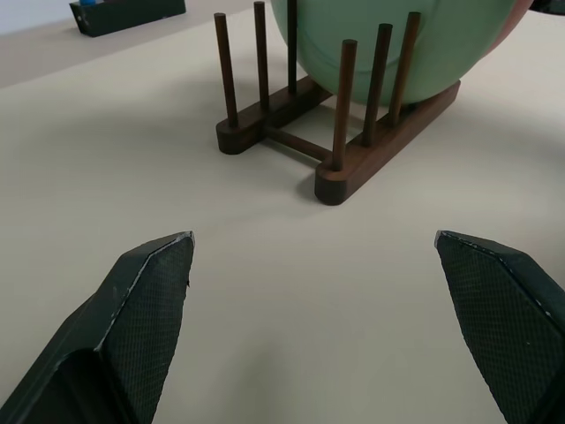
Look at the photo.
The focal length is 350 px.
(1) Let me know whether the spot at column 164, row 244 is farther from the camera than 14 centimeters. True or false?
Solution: False
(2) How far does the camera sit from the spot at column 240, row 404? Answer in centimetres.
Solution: Approx. 12.2 centimeters
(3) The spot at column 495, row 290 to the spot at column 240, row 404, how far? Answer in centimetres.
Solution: Approx. 9.2 centimeters
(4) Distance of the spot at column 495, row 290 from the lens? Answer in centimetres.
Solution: Approx. 7.5 centimeters
